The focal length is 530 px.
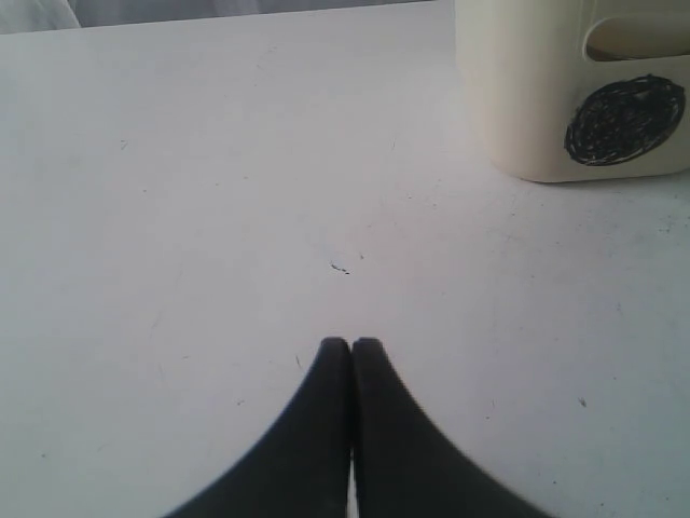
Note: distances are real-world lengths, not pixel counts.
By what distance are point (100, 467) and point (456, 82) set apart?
40.5 centimetres

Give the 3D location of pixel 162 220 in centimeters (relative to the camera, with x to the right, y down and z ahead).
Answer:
(-12.7, -1.0, 37.4)

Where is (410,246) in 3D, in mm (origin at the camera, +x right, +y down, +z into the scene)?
(42, 7, 332)

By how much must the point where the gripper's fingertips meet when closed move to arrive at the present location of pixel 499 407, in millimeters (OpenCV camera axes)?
(70, 48, 127)

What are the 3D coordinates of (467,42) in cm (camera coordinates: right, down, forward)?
(9.7, -15.1, 42.0)

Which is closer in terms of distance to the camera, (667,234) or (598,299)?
(598,299)

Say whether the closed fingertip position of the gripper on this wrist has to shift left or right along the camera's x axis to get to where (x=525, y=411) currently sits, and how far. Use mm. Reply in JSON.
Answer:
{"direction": "right", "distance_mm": 81}

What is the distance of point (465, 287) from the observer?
304mm

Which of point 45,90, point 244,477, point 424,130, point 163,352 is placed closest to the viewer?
point 244,477

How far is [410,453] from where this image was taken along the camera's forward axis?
0.07 meters

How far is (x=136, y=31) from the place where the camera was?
2.170 ft

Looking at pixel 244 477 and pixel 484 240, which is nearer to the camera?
pixel 244 477

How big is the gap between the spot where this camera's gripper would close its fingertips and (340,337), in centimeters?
16.5

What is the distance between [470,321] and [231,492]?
0.24 m

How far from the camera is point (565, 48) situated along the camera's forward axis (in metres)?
0.29

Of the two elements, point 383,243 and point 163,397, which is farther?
point 383,243

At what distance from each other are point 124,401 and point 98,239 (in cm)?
14.1

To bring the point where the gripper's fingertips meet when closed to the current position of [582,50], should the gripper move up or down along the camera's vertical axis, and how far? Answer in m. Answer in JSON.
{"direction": "up", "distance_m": 0.130}

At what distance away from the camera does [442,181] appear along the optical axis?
0.38 m

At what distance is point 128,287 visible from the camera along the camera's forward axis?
32.7 cm

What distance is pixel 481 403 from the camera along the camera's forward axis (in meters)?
0.25

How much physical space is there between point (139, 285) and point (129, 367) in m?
0.06

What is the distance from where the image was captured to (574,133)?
1.068 feet

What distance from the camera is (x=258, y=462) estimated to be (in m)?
0.07

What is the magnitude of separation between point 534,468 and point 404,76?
37.7cm

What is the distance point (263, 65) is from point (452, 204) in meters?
0.29

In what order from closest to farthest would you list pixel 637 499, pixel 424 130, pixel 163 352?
pixel 637 499, pixel 163 352, pixel 424 130
